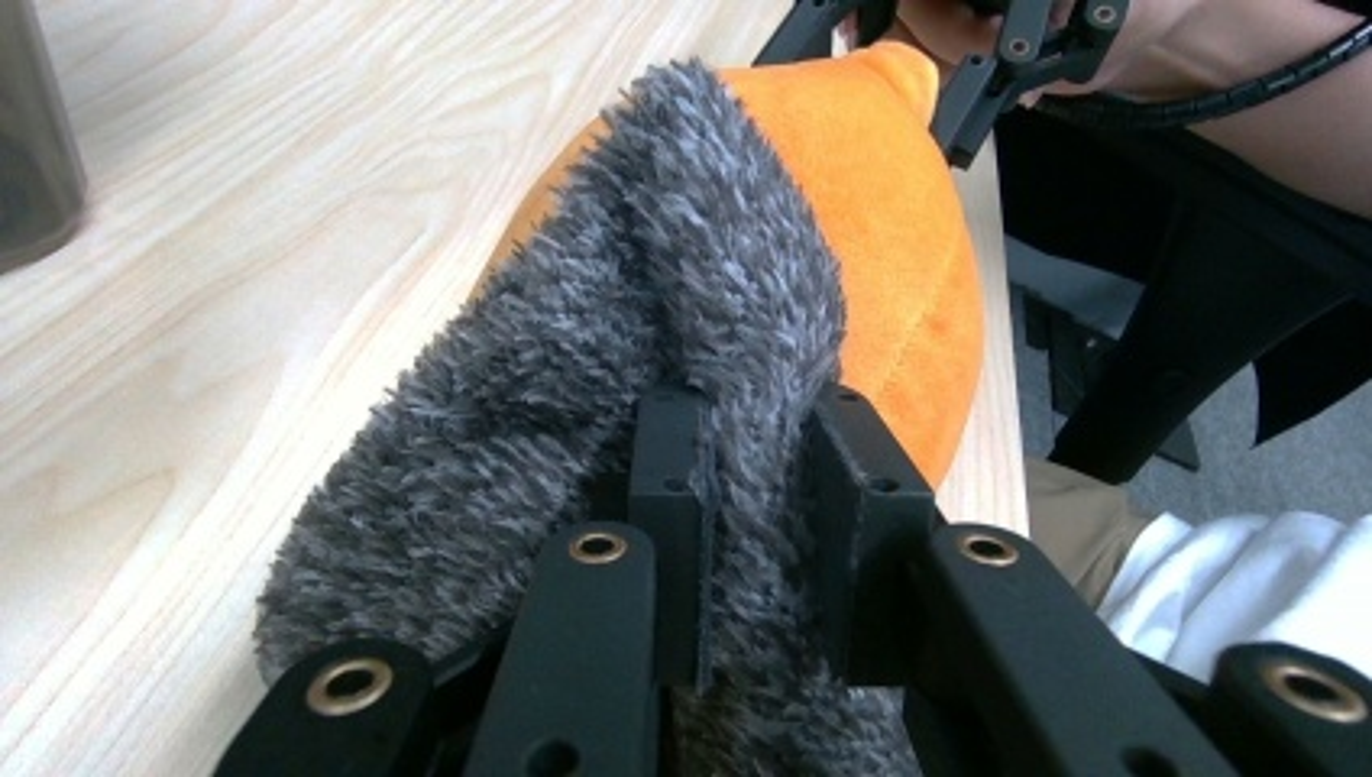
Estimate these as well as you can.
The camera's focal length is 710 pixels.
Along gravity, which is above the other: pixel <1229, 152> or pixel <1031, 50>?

pixel <1031, 50>

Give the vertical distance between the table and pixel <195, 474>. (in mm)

0 millimeters

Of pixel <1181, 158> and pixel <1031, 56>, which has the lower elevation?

pixel <1181, 158>

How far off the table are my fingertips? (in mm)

85 millimeters

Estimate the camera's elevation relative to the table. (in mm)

172 millimeters

